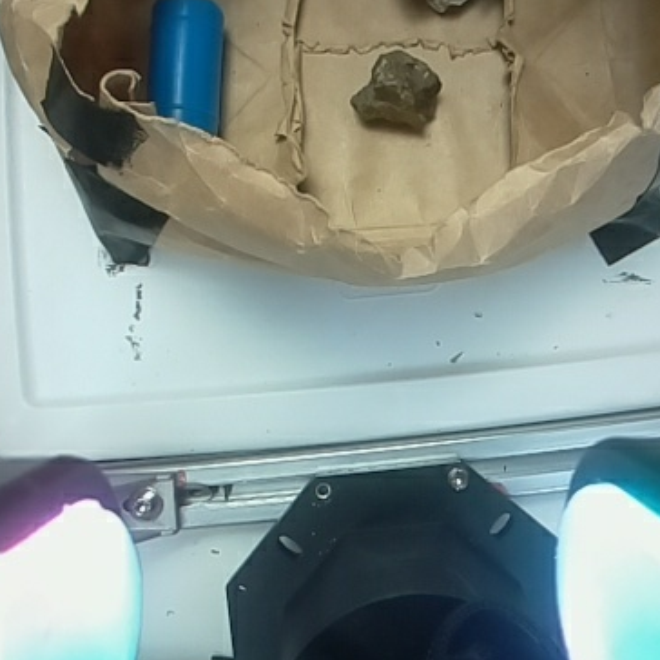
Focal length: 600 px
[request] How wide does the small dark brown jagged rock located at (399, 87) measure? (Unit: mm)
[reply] 36 mm
